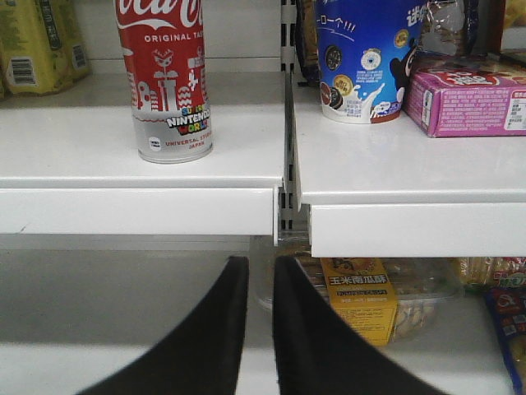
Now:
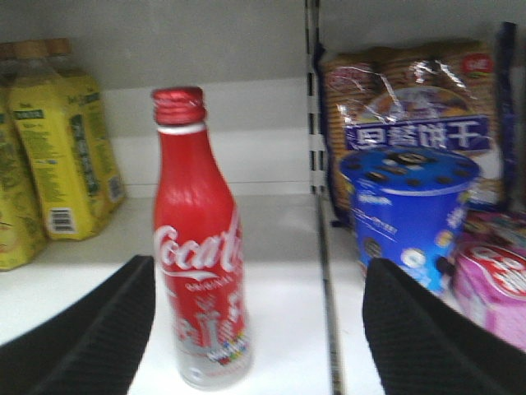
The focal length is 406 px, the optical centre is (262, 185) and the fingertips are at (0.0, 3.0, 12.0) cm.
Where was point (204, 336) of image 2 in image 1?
[162, 99]
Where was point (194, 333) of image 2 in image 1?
[152, 97]
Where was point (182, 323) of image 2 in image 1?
[141, 87]
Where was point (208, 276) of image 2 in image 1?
[165, 25]
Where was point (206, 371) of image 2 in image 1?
[165, 140]
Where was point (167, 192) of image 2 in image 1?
out of view
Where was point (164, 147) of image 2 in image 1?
out of view
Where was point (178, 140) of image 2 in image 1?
out of view
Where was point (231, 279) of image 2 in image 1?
[190, 38]
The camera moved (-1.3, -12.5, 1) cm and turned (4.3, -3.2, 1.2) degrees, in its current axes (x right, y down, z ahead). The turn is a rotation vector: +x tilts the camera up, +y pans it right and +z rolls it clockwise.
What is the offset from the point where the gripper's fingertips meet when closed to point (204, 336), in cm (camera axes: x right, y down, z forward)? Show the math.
Match in image 1: (162, 99)
Lens distortion: small
Corrected for the turn = (162, 99) rotated by (-4.3, 3.2, -1.2) degrees = (185, 133)
Disparity in y = 133 - 336 = -203 px
Pixels from centre = 133 - 185 = -52 px
Depth = (focal length × move down - pixels from centre × move ahead) / disparity = (406 × (-12.5) - (-52) × 1) / (-203) = (-5075 - (-52)) / (-203) = -5023 / (-203) = 24.7 cm
Right of the camera = (x - centre x) × depth / focal length = (204 - 262) × 24.7 / 406 = -3.5 cm
Down from the camera = (y - centre y) × depth / focal length = (336 - 185) × 24.7 / 406 = 9.2 cm
Offset = (right, down, depth) - fingertips = (-3.5, 9.2, 24.7) - (0.0, 3.0, 12.0) = (-3.5, 6.2, 12.7) cm
Would closing now pinch that exact spot? no
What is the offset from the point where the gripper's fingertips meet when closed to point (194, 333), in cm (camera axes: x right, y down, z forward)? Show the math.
Match in image 1: (152, 97)
Lens distortion: small
Corrected for the turn = (152, 97) rotated by (-4.3, 3.2, -1.2) degrees = (176, 131)
Disparity in y = 131 - 333 = -202 px
Pixels from centre = 131 - 185 = -54 px
Depth = (focal length × move down - pixels from centre × move ahead) / disparity = (406 × (-12.5) - (-54) × 1) / (-202) = (-5075 - (-54)) / (-202) = -5021 / (-202) = 24.9 cm
Right of the camera = (x - centre x) × depth / focal length = (194 - 262) × 24.9 / 406 = -4.2 cm
Down from the camera = (y - centre y) × depth / focal length = (333 - 185) × 24.9 / 406 = 9.1 cm
Offset = (right, down, depth) - fingertips = (-4.2, 9.1, 24.9) - (0.0, 3.0, 12.0) = (-4.2, 6.1, 12.9) cm
Would closing now pinch that exact spot? no
